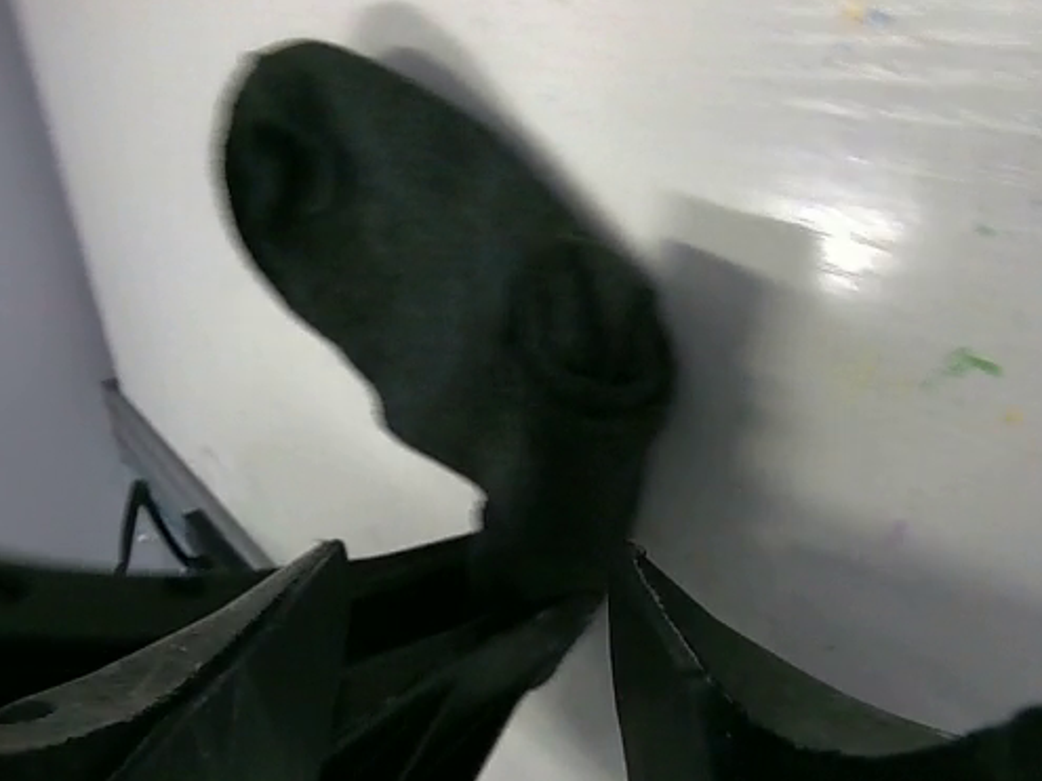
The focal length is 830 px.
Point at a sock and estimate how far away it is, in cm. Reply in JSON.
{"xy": [510, 342], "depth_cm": 16.9}
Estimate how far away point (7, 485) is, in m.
0.642
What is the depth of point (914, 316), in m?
0.116
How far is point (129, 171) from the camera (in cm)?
41.2
